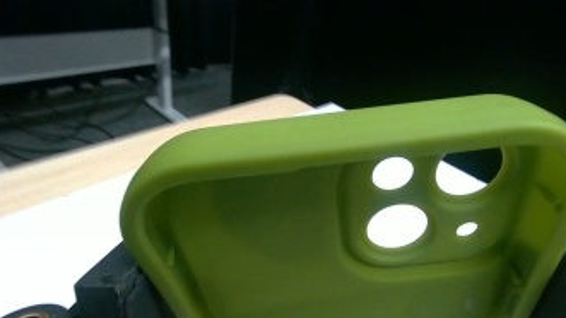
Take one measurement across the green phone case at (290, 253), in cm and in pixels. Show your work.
Physical size ≈ 7.5 cm
Edges: (132, 253), (563, 253)
Size in the image = 563 − 132 = 431 px
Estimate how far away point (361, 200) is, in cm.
6.9
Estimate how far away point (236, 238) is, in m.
0.071
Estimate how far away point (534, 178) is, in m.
0.067
